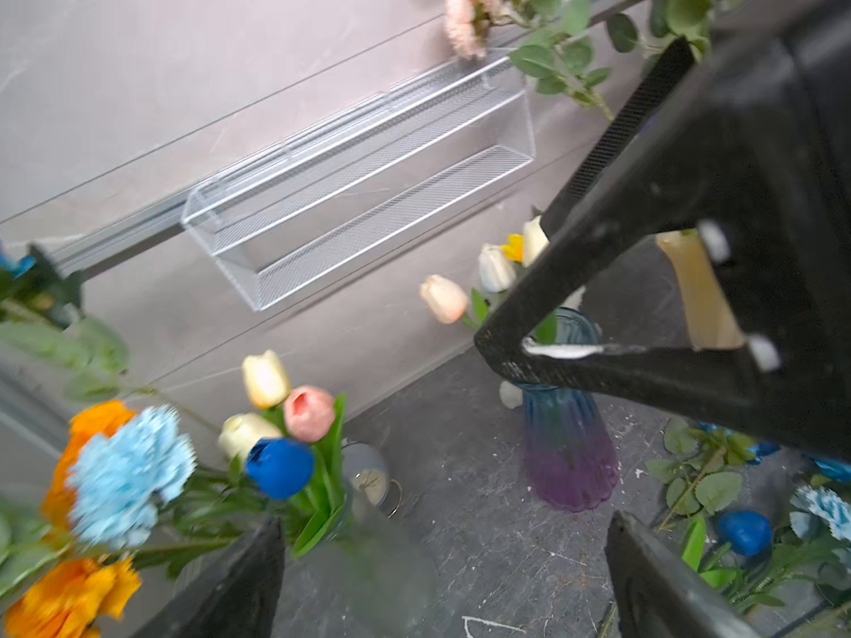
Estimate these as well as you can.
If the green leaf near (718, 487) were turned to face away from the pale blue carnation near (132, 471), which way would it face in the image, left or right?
right
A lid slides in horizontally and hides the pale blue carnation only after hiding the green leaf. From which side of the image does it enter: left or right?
right
